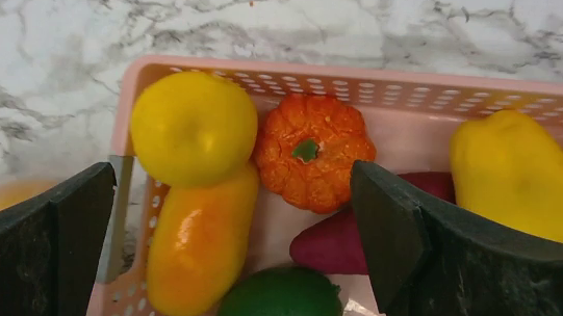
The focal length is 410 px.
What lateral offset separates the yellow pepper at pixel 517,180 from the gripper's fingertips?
150 mm to the right
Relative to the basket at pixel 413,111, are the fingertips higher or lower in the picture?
Lower
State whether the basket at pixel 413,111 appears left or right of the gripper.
Right
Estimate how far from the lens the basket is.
285 mm
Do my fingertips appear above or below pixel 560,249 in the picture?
Above
